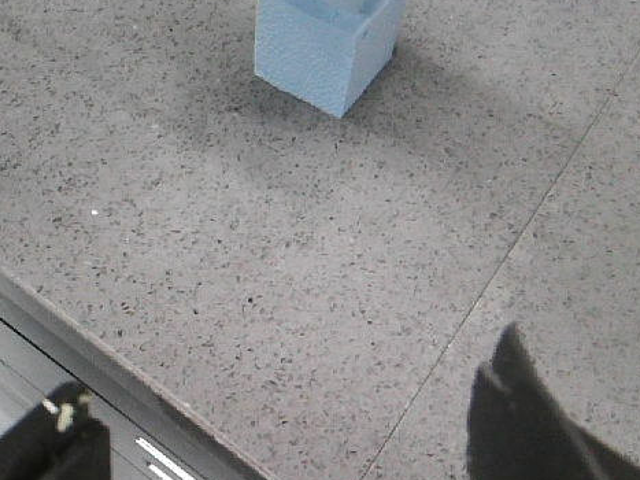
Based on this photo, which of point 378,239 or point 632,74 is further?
point 632,74

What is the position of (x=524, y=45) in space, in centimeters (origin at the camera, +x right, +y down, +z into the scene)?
(12.6, -12.0, 43.2)

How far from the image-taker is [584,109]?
40.8 cm

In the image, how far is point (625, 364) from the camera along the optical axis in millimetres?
321

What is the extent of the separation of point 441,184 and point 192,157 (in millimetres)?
134

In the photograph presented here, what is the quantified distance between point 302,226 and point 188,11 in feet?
0.561

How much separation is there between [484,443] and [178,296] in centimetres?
22.3

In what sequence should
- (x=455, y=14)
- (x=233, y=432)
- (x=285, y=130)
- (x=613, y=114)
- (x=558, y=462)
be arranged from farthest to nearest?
1. (x=455, y=14)
2. (x=613, y=114)
3. (x=285, y=130)
4. (x=233, y=432)
5. (x=558, y=462)

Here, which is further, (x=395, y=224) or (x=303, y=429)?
(x=395, y=224)

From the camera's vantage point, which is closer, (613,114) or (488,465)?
(488,465)

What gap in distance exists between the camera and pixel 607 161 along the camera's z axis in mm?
388

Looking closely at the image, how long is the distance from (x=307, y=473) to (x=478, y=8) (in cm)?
31.6

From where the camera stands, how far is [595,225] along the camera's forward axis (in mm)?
362

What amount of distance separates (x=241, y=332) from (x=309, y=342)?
0.102ft

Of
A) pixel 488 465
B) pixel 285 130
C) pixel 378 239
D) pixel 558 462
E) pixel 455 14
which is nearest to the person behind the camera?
pixel 558 462

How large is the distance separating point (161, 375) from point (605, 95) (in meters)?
0.304

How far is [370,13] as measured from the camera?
338mm

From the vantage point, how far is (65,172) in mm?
342

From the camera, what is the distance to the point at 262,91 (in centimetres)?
38.7

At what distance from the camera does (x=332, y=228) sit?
0.342 metres

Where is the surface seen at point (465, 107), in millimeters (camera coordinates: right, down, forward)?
(83, -76, 398)

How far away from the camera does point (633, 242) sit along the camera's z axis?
36.0 cm

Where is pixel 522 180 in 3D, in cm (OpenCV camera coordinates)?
(10.8, -3.2, 37.3)
